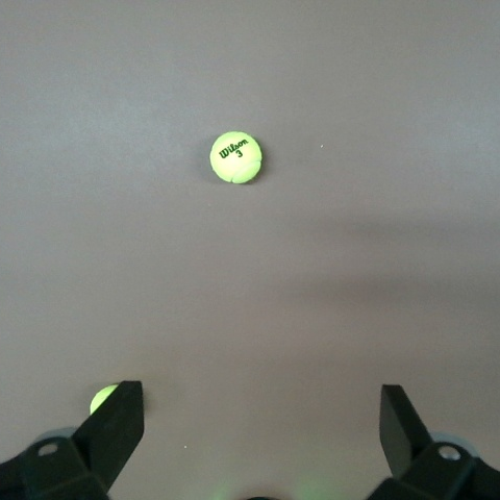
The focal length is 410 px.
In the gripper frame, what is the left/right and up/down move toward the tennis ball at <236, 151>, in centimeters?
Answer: Left by 5.5 cm, up by 16.3 cm.
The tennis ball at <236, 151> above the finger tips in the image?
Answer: Yes.
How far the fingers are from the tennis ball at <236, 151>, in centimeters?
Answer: 40.7 cm.
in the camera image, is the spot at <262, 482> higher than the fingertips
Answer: No.
